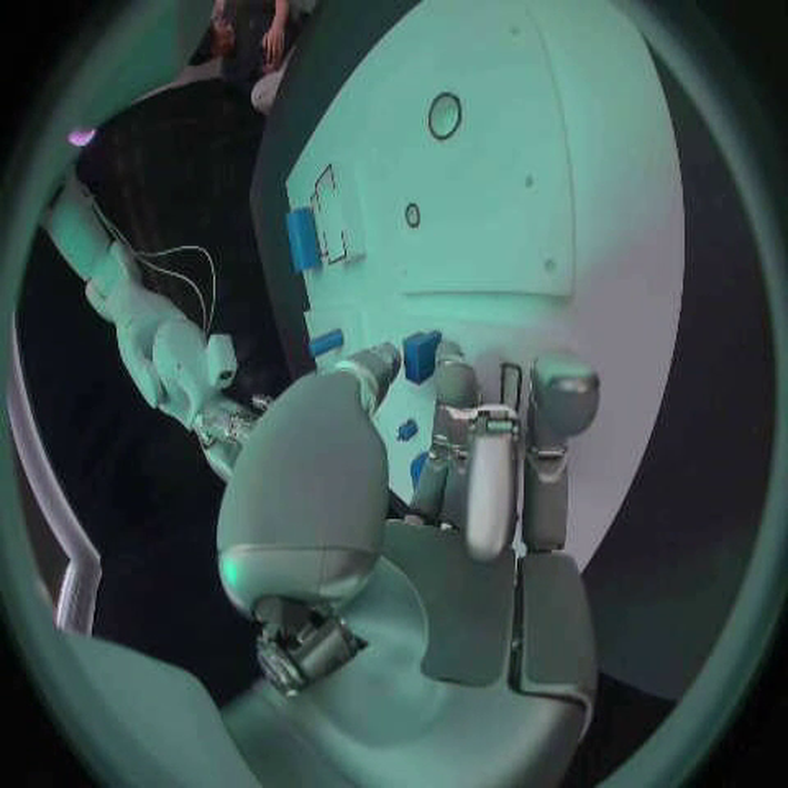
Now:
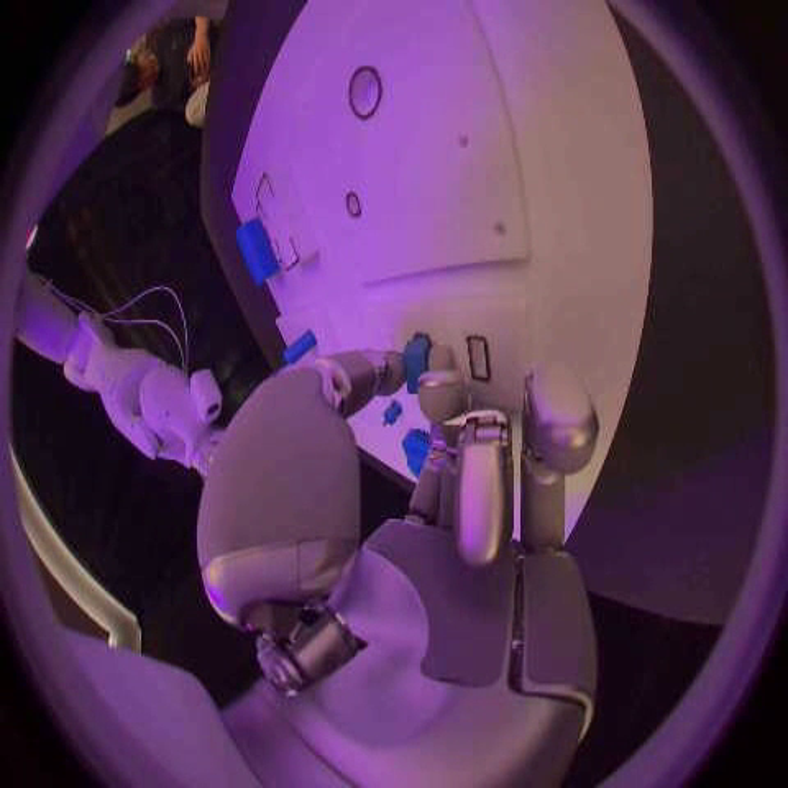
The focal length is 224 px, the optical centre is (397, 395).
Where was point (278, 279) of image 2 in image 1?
[315, 273]
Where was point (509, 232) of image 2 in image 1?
[559, 270]
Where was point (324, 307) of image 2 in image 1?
[359, 309]
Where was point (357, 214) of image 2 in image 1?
[414, 224]
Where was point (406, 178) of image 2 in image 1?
[469, 201]
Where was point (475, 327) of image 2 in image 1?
[511, 355]
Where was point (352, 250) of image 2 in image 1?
[401, 258]
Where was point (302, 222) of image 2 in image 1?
[356, 221]
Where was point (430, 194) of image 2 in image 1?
[490, 221]
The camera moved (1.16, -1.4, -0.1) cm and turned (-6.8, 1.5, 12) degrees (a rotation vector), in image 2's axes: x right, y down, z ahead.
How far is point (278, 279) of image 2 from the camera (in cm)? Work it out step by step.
Match in image 1: (315, 273)
Lens distortion: too large to triangulate
Depth ~ 24.8 cm
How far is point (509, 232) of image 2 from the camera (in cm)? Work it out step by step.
Match in image 1: (559, 270)
Lens distortion: too large to triangulate
Depth ~ 7.3 cm
